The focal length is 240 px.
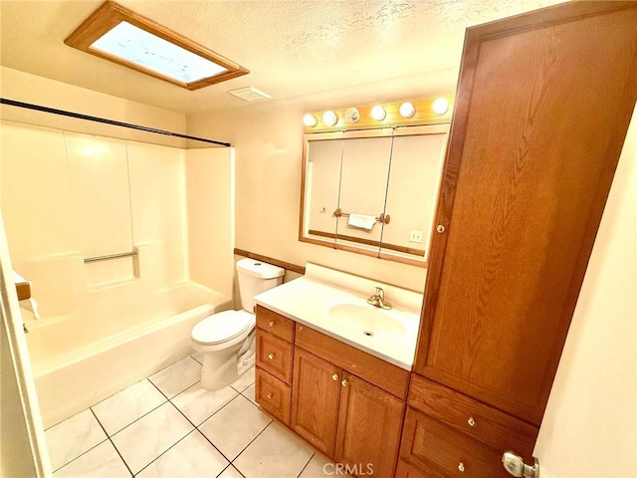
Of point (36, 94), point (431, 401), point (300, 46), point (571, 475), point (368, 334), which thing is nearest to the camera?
point (571, 475)

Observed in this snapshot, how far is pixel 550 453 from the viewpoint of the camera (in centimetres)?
56

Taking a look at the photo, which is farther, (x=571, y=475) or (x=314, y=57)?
(x=314, y=57)

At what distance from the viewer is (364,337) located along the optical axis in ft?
3.68

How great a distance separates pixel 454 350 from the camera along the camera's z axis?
86 centimetres

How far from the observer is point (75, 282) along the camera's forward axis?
196 centimetres

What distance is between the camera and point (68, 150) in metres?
1.81

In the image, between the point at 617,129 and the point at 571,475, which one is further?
the point at 617,129

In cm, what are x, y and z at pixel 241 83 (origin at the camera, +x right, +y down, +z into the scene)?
(-50, -101, 156)

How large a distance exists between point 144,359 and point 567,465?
232 centimetres

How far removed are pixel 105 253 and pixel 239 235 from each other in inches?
45.7

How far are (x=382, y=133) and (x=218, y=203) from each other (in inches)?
64.4

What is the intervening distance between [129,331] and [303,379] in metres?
1.92

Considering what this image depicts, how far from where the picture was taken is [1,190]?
62.2 inches

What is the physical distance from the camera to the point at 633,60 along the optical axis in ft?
1.85

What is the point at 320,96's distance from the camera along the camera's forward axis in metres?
1.63

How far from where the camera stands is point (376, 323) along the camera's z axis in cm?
142

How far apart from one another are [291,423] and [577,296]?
1.49 m

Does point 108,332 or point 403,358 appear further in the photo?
point 108,332

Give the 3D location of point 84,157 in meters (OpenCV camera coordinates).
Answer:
(-1.85, -0.64, 1.90)

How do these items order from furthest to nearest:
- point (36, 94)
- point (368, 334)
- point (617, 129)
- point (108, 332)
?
point (108, 332) > point (36, 94) > point (368, 334) > point (617, 129)

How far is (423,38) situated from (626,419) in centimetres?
129

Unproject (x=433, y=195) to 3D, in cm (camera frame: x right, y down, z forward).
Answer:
(64, -24, 133)
